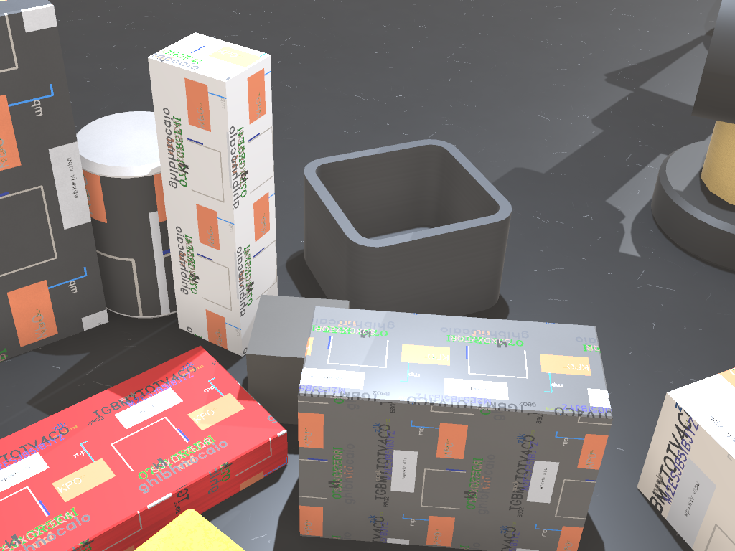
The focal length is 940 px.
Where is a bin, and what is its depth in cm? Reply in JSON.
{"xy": [400, 206], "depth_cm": 66.2}
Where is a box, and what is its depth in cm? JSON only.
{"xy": [449, 430], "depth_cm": 41.2}
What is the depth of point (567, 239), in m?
0.68
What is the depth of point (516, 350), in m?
0.43
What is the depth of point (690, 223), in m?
0.65
